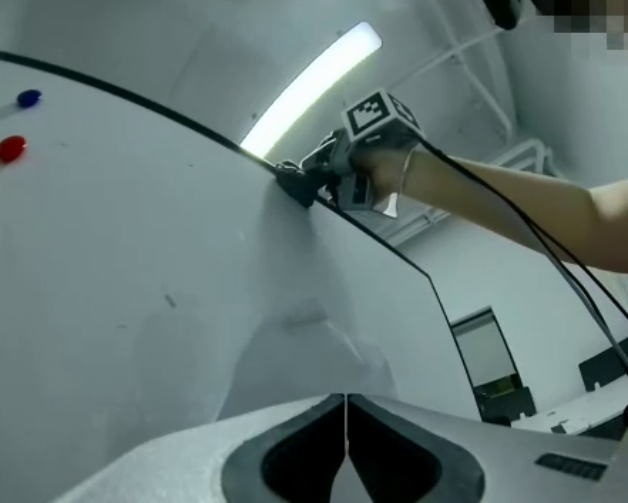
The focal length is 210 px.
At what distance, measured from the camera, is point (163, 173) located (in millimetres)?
206

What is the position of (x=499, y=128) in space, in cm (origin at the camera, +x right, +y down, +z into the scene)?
(194.8, -147.1, 177.0)

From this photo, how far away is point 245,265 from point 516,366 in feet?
7.332

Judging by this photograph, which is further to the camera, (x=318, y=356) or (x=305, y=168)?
(x=305, y=168)

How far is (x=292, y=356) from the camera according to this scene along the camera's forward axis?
17.6 centimetres

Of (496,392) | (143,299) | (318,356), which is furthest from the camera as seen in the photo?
(496,392)

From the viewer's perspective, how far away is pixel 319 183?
1.153 ft

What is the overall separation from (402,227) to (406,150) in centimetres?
205.0

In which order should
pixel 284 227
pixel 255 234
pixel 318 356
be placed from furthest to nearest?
pixel 284 227 > pixel 255 234 > pixel 318 356

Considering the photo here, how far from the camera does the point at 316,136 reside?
2240mm

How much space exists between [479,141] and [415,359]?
2784 mm

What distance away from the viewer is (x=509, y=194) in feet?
0.617

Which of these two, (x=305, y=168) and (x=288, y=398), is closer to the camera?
(x=288, y=398)

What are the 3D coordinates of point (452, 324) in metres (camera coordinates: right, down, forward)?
(1.344, 0.675, 1.739)

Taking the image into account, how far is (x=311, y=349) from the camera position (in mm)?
193

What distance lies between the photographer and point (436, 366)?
14.54 inches

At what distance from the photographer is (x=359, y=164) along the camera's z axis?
0.954 ft

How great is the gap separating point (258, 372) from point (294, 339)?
49 millimetres

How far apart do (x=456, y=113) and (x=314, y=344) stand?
278.1 centimetres

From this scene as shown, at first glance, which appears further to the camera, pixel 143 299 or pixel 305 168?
pixel 305 168

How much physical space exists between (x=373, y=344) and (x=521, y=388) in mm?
1926

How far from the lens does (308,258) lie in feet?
0.936

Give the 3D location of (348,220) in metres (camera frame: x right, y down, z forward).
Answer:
(0.072, -0.068, 0.461)
